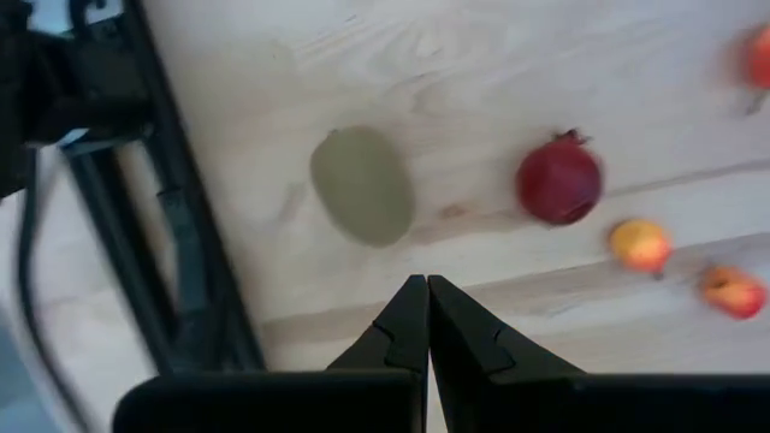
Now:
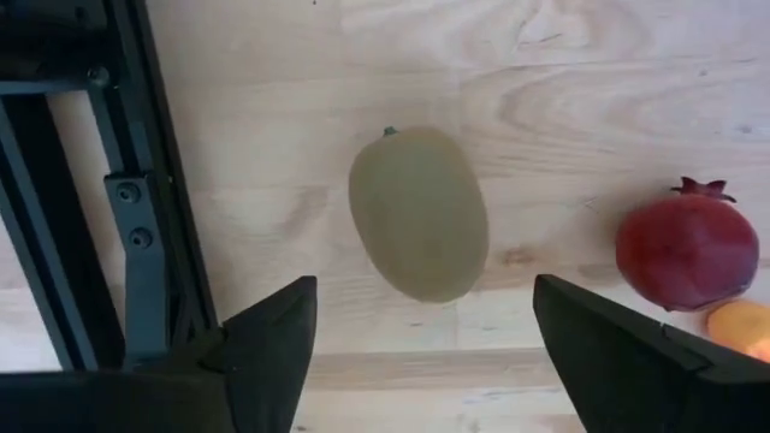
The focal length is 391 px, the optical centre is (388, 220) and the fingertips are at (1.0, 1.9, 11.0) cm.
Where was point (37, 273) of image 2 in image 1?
[117, 273]
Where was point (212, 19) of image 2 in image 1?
[213, 82]
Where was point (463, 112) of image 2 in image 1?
[388, 112]
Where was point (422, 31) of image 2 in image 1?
[350, 63]
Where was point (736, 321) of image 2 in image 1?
[624, 233]
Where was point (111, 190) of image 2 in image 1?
[161, 203]
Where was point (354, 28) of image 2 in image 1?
[305, 70]
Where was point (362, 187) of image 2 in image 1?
[320, 173]
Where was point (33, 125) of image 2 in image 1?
[108, 167]
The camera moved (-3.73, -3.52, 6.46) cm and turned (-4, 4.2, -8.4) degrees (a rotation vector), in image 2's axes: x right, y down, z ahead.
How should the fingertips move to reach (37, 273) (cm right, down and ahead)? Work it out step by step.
In image 1: (117, 273)
Lens distortion: small
With the camera's turn undone = (117, 273) rotated by (4, -4.2, 8.4) degrees = (70, 203)
Parallax in y = 203 - 273 = -70 px
Pixels from centre = 203 - 220 = -17 px
Depth = (focal length * move down - pixels from centre * move ahead) / parallax = (391 * (-3.52) - (-17) * 6.46) / (-70) = (-1376.32 - (-109.82)) / (-70) = -1266.5 / (-70) = 18.1 cm
Right of the camera: about -16.5 cm
Down from the camera: about 2.5 cm
Offset = (right, down, depth) - fingertips = (-16.5, 2.5, 18.1) - (1.0, 1.9, 11.0) = (-17.5, 0.6, 7.1) cm
If I closed now, would that point be between the fingertips? no
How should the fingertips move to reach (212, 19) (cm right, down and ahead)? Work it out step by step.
In image 1: (213, 82)
Lens distortion: small
With the camera's turn undone = (213, 82) rotated by (4, -4.2, 8.4) degrees = (197, 17)
Parallax in x = 197 - 212 = -15 px
Pixels from centre = 197 - 388 = -191 px
Depth = (focal length * move right - pixels from centre * move ahead) / parallax = (391 * (-3.73) - (-191) * 6.46) / (-15) = (-1458.43 - (-1233.86)) / (-15) = -224.57 / (-15) = 15.0 cm
Right of the camera: about -6.9 cm
Down from the camera: about -7.8 cm
Offset = (right, down, depth) - fingertips = (-6.9, -7.8, 15.0) - (1.0, 1.9, 11.0) = (-7.9, -9.7, 4.0) cm
If I closed now, would that point be between the fingertips? no
